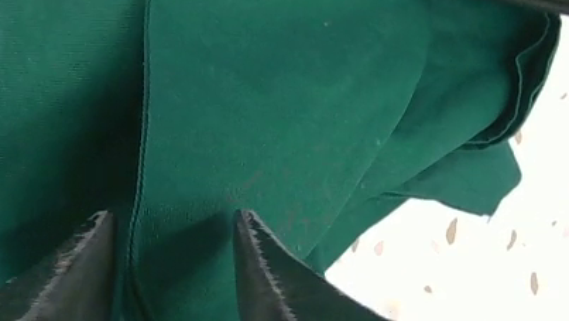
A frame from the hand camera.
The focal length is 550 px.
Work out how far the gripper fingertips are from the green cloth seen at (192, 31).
Around 0.058m, I'd say.

